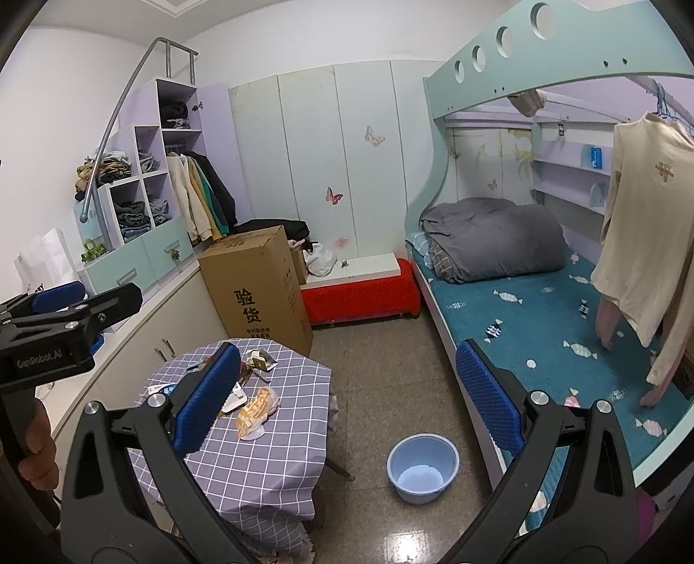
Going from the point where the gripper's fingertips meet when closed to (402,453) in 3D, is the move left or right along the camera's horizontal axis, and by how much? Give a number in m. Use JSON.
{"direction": "right", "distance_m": 0.191}

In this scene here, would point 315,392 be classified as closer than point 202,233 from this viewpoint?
Yes

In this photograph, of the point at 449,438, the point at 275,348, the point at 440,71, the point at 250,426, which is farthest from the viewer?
the point at 440,71

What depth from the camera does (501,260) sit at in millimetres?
1248

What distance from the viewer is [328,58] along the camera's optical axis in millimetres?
1412

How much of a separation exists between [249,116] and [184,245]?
1006mm

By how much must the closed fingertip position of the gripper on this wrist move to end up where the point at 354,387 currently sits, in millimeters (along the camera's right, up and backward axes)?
(28, -623, -1239)

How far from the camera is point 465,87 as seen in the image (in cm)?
94.3

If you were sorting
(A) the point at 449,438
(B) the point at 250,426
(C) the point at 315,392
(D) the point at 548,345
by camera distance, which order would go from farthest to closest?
(A) the point at 449,438
(D) the point at 548,345
(C) the point at 315,392
(B) the point at 250,426

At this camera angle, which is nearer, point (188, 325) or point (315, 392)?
point (315, 392)

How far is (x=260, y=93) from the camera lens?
1.507 m

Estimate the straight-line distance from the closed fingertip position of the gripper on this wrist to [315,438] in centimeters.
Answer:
43.7

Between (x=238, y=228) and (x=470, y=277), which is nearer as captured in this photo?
(x=470, y=277)

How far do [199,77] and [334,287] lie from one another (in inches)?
75.14

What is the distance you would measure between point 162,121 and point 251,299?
1283mm

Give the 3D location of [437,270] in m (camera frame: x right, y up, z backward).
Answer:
(0.473, -0.018, -1.385)

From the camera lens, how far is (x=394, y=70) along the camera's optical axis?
1.437 metres

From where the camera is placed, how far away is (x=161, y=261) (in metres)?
1.110

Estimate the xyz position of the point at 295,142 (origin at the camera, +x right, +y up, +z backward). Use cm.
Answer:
(-37.0, 85.2, -166.6)

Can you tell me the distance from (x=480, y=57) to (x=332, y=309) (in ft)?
5.539

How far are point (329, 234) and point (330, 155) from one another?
0.568 m

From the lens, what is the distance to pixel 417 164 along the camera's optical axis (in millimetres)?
1716

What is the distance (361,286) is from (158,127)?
160.1cm

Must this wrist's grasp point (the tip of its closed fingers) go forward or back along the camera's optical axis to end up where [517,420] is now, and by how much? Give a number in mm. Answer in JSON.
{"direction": "back", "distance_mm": 70}

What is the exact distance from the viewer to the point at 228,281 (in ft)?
4.309

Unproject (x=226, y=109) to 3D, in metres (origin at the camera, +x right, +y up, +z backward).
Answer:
(-0.858, 1.103, -1.492)

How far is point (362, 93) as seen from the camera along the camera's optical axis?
1.519 meters
